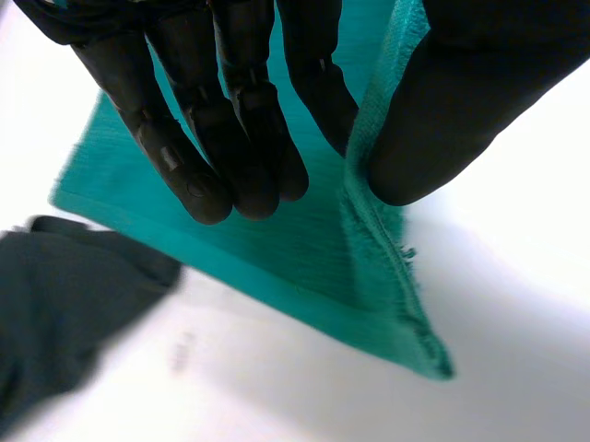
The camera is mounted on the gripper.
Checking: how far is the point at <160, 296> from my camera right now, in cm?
22.7 cm
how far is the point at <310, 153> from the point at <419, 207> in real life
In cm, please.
7.5 cm
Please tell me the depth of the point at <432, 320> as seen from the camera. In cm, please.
16.6 cm
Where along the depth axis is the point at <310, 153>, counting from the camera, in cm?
22.2 cm
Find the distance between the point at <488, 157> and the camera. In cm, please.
18.1 cm
